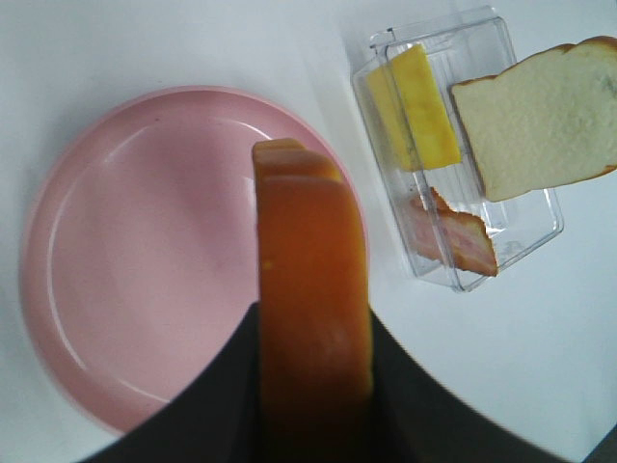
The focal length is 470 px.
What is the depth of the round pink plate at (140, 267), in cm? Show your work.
Actual span ≈ 18.9 cm
Edges: (54, 375), (252, 96)
Span in the image = √((252 − 54)² + (375 − 96)²) = 342 px
Distance = focal length × actual span ÷ span in the image = 470 × 18.9 ÷ 342 = 26.0 cm
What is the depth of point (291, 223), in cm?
8.3
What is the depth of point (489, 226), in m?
0.435
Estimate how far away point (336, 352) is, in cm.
7.7
